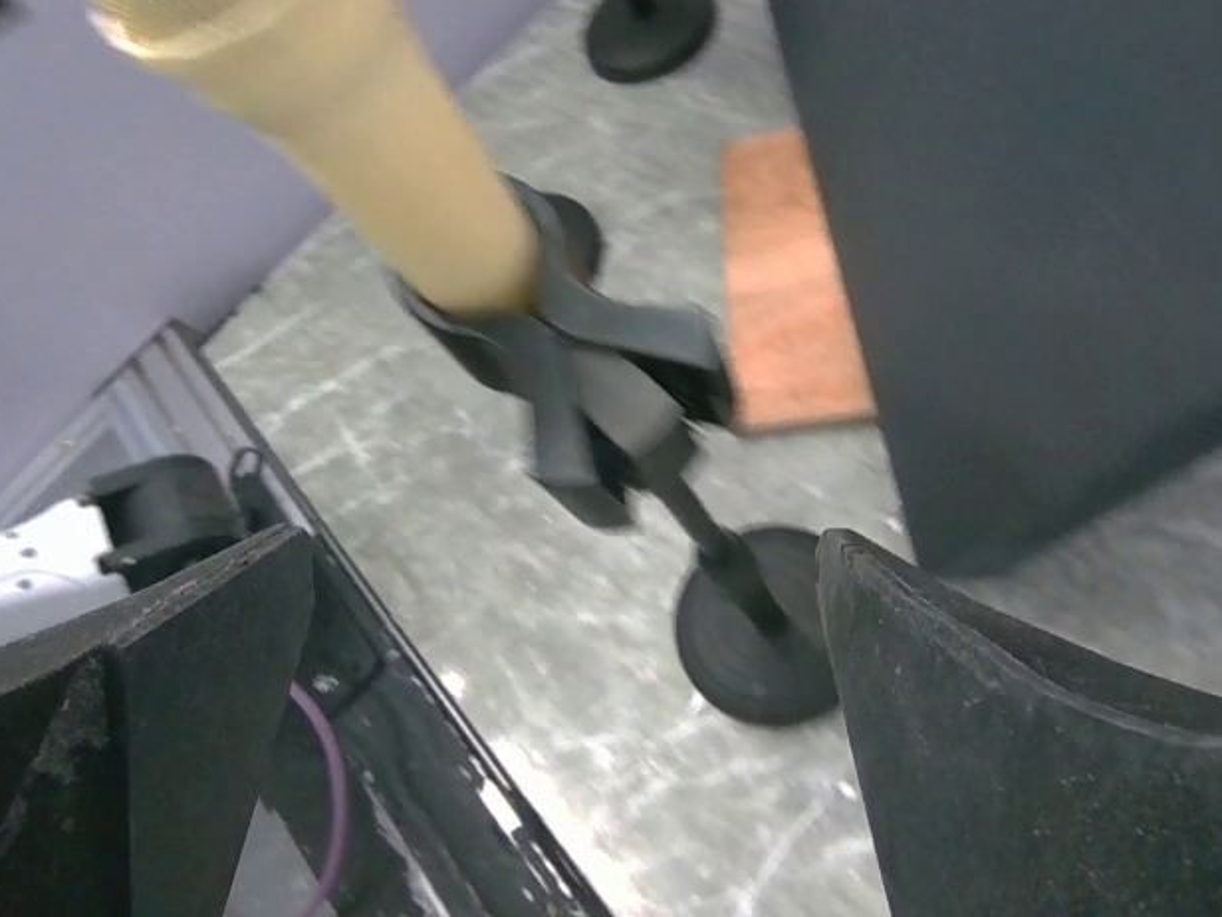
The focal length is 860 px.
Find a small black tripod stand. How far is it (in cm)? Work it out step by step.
Pixel: (655, 14)
Endpoints: (590, 23), (715, 23)
Size in pixels = 715 − 590 = 125 px
Real size ≈ 10.3 cm
Depth = focal length × real size ÷ size in pixels = 860 × 10.3 ÷ 125 = 70.9 cm
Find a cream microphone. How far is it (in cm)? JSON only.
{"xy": [288, 38], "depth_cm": 13.7}
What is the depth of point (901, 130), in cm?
43.4
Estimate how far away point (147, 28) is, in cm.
13.3
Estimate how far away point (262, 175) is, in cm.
72.0
